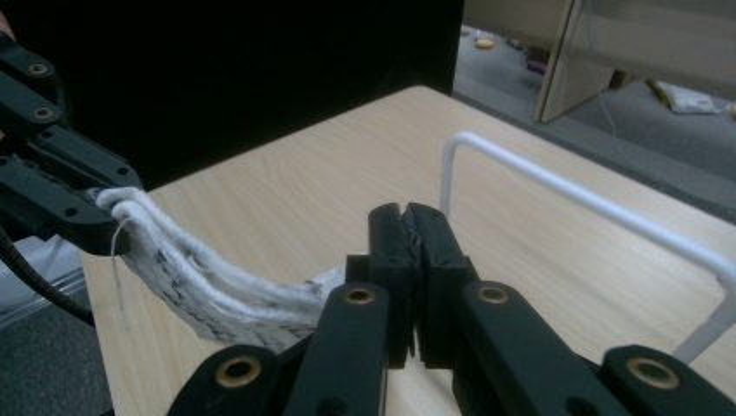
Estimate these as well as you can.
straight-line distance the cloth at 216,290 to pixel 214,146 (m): 1.19
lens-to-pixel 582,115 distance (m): 1.77
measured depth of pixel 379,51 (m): 1.46
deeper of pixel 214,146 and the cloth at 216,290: pixel 214,146
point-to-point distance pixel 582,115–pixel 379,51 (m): 1.03
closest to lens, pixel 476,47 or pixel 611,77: pixel 611,77
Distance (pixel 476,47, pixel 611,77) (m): 0.84
